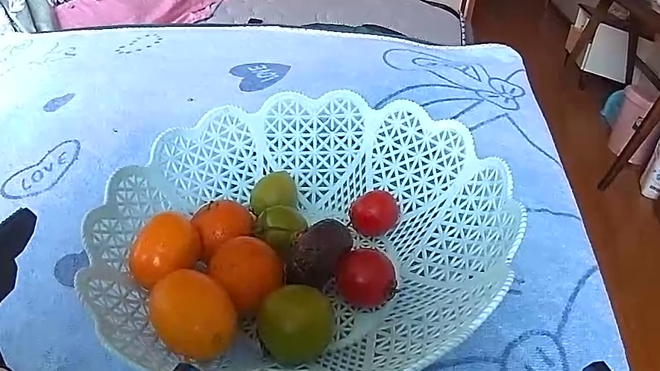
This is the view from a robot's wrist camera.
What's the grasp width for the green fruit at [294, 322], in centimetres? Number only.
3.4
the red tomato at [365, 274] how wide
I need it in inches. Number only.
1.1
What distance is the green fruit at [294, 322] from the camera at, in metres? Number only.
0.191
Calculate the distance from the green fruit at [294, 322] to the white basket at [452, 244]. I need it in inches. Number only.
3.8
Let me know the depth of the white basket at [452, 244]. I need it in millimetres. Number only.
242
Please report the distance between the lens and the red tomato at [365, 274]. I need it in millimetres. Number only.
218
